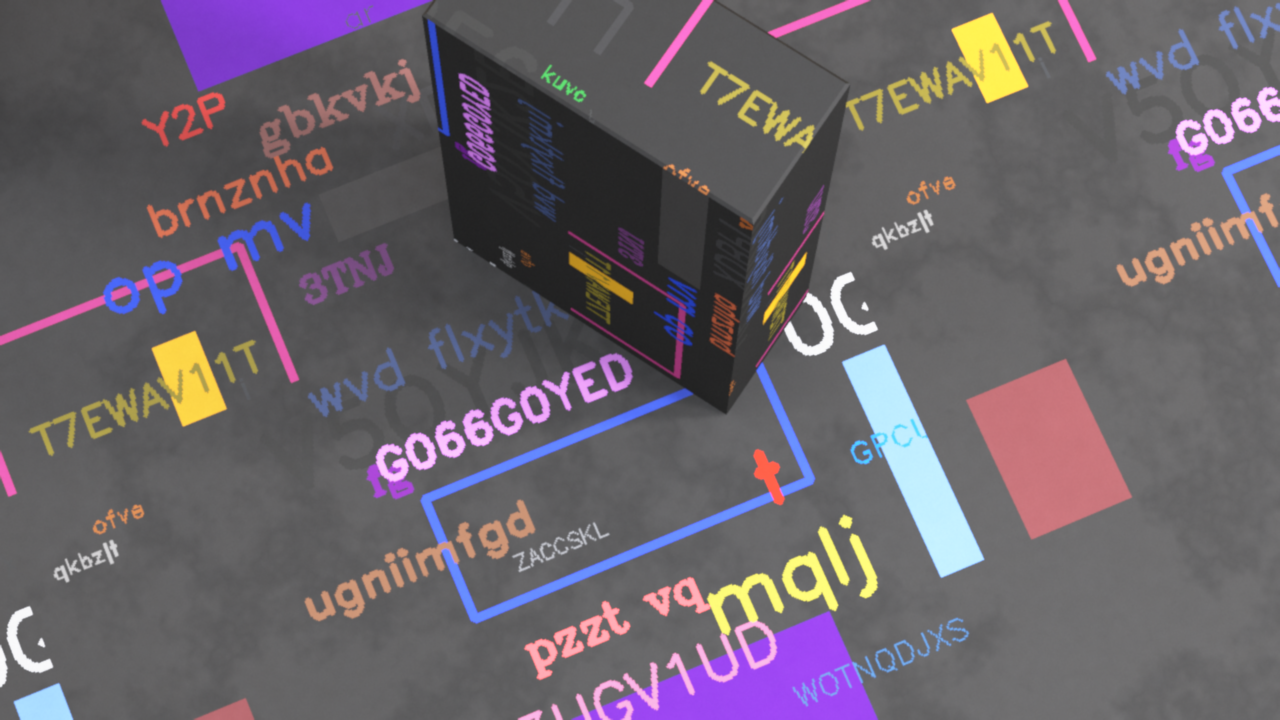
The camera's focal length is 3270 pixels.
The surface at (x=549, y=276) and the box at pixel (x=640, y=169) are 0.13 metres apart.
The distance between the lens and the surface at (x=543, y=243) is 0.85 metres.
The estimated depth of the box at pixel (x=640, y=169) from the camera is 0.75 metres.
